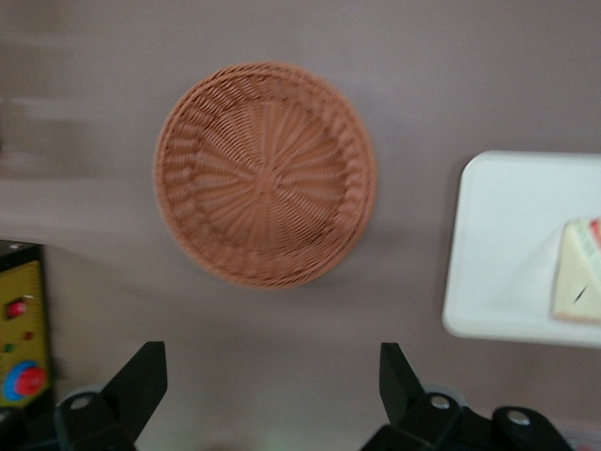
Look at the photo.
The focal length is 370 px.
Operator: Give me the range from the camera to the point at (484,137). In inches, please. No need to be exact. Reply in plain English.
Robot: The distance between the lens and the point at (484,137) is 19 inches.
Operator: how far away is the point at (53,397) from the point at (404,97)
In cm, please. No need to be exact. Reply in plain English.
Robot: The real-world distance between the point at (404,97) and the point at (53,397) is approximately 76 centimetres.
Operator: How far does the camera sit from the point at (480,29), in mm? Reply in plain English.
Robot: The camera sees the point at (480,29) at a depth of 460 millimetres.
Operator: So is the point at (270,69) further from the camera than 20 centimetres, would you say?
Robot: yep
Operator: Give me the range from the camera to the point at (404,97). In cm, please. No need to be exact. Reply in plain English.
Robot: From the lens, the point at (404,97) is about 49 centimetres away.
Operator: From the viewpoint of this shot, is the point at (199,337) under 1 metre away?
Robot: yep
